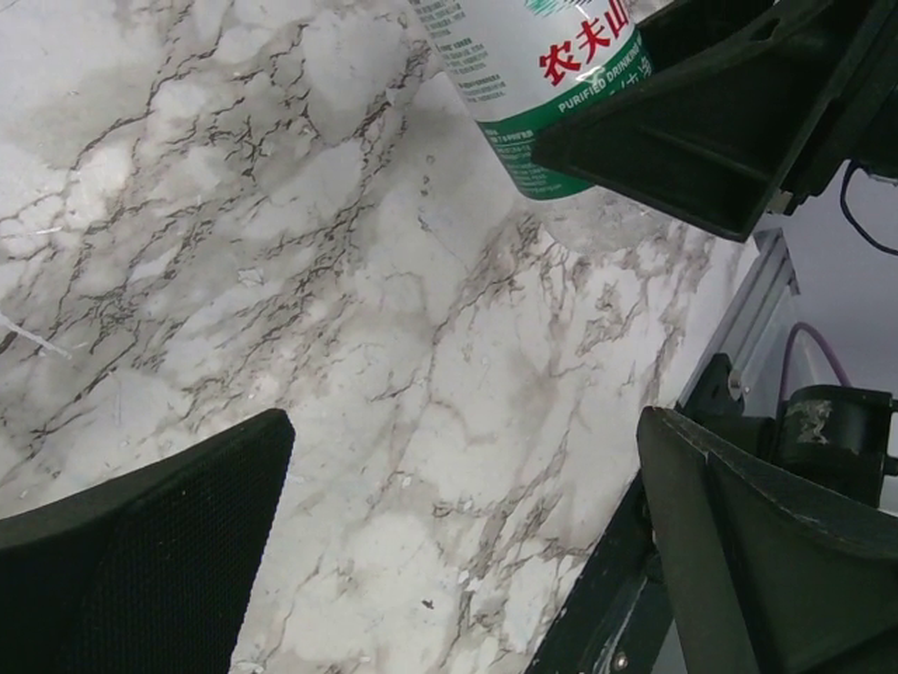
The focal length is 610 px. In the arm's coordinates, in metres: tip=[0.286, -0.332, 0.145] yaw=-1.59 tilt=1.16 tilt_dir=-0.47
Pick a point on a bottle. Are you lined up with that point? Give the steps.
Bottle: at (538, 55)
Going straight down, the gripper lands at: (232, 414)
Gap right in the picture ≈ 0.041 m
Gap up in the picture ≈ 0.116 m
Picture right, in the arm's axes = (cos(yaw), sin(yaw)) = (cos(-1.59), sin(-1.59)) = (-0.019, -1.000)
Picture up, in the arm's axes = (-sin(yaw), cos(yaw)) = (1.000, -0.019)
Move = gap right × picture right + gap up × picture up = 0.041 × (-0.019, -1.000) + 0.116 × (1.000, -0.019) = (0.115, -0.043) m
Target = tip + move = (0.286, -0.332) + (0.115, -0.043) = (0.401, -0.375) m
Length of the move = √(0.115² + (-0.043)²) = 0.123 m
Lined up (within 0.02 m)? 0.123 ≥ 0.02, so no
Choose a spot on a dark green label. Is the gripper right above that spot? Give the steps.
Dark green label: at (542, 183)
Going straight down, the gripper lands at: (232, 414)
Gap right in the picture ≈ 0.068 m
Gap up in the picture ≈ 0.086 m
Picture right, in the arm's axes = (cos(yaw), sin(yaw)) = (cos(-1.59), sin(-1.59)) = (-0.019, -1.000)
Picture up, in the arm's axes = (-sin(yaw), cos(yaw)) = (1.000, -0.019)
Move = gap right × picture right + gap up × picture up = 0.068 × (-0.019, -1.000) + 0.086 × (1.000, -0.019) = (0.085, -0.070) m
Target = tip + move = (0.286, -0.332) + (0.085, -0.070) = (0.371, -0.402) m
Length of the move = √(0.085² + (-0.070)²) = 0.110 m
Lined up (within 0.02 m)? 0.110 ≥ 0.02, so no
